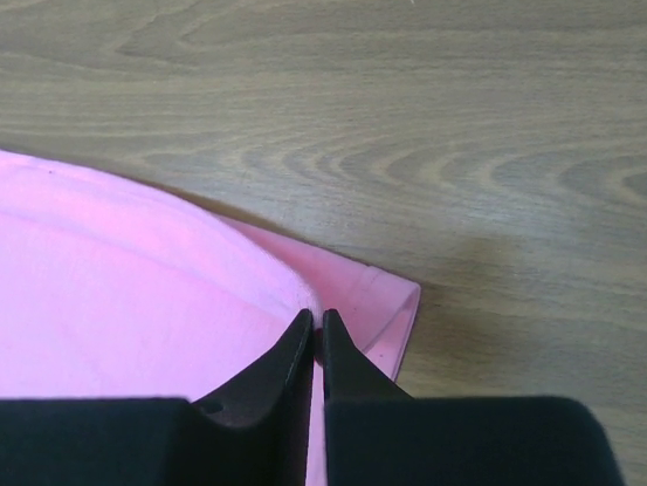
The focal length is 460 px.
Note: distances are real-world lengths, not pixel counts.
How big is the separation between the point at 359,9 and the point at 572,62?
0.316ft

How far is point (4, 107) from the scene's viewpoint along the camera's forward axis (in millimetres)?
283

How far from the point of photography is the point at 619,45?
0.600 ft

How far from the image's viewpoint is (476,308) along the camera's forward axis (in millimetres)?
195

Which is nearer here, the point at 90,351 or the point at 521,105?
the point at 521,105

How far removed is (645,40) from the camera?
0.180m

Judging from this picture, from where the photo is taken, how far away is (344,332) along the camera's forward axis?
12.3cm

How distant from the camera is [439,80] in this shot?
20.4cm

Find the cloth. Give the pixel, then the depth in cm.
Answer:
[110, 291], 25.2 cm

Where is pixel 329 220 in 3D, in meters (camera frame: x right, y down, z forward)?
(0.003, -0.010, 0.217)

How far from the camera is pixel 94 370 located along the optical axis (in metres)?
0.254

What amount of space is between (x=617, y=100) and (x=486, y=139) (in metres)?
0.052

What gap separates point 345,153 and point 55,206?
16.7cm

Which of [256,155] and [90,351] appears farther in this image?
[90,351]

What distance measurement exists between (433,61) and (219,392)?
0.175m

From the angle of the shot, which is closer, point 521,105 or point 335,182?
point 521,105

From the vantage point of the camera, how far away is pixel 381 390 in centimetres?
8.2

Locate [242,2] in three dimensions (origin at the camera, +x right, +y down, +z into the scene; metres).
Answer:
(-0.040, -0.120, 0.236)
